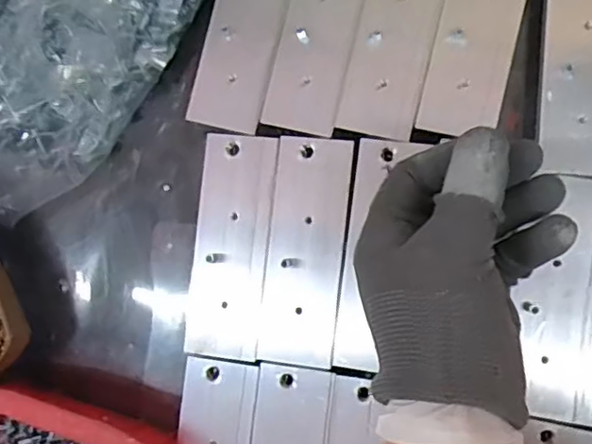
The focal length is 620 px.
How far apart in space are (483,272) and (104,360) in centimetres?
25.0

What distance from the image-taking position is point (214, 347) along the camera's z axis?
346 mm

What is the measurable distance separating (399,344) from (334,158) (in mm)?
128

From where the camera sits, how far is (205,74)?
351 mm

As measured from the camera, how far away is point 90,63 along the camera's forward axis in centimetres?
37.1

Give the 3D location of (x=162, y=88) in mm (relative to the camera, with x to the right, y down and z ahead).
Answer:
(-85, -85, 397)

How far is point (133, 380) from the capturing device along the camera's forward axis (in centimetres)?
38.8

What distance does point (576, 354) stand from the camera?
0.32m

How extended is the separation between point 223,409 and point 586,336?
196 mm

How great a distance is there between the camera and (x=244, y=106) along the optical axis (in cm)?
34.8

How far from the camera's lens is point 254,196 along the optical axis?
347mm

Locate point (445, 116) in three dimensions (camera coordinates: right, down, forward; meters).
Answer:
(0.080, -0.057, 0.333)

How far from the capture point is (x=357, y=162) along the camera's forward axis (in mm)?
339

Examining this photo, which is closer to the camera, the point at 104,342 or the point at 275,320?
the point at 275,320

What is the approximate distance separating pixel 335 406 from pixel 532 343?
10.9cm

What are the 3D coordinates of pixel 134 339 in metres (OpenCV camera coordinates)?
(-0.099, 0.072, 0.381)

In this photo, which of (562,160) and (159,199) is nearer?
(562,160)

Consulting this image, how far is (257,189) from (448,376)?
0.16m

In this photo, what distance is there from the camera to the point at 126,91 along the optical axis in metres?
0.38

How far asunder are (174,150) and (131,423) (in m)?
0.17

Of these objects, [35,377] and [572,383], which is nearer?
[572,383]
